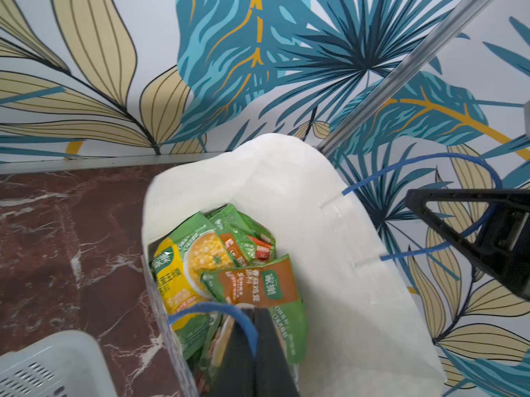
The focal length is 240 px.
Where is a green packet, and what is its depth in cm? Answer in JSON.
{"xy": [248, 240], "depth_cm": 41.8}
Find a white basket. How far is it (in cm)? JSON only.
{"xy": [58, 367], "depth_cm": 28.0}
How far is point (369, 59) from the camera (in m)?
0.543
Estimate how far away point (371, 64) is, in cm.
55.9
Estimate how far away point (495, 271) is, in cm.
17.7
